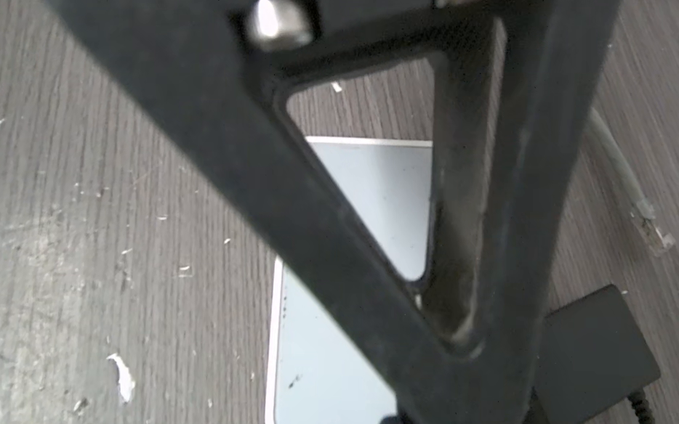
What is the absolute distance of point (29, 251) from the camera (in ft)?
0.67

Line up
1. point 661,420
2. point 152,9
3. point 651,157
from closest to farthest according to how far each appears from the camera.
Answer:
point 152,9, point 661,420, point 651,157

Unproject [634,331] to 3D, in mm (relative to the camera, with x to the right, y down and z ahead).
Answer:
(110, 42, 170)

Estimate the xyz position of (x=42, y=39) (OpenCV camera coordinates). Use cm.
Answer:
(-12.7, -7.3, 23.7)

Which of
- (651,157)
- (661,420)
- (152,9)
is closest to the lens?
(152,9)

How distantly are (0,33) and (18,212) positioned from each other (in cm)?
8.2

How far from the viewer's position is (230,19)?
5.1cm

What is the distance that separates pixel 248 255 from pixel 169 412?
0.181ft

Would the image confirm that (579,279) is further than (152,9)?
Yes

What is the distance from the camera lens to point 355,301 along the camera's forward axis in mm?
68

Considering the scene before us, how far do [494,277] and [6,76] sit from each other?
0.23m

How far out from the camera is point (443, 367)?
74 mm

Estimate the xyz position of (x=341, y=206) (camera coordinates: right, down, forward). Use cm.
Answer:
(0.1, -0.1, 6.4)

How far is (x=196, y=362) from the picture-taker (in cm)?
19.2

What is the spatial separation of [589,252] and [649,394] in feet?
0.19

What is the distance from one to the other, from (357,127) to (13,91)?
14.1cm

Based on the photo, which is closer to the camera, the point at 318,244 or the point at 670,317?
the point at 318,244

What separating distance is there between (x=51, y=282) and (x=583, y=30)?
0.20 meters

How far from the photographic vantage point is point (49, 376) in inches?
7.50

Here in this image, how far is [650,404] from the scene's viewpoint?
0.19m

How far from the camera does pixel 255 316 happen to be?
19.7 centimetres

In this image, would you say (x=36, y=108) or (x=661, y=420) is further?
(x=36, y=108)

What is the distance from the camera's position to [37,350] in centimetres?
19.3
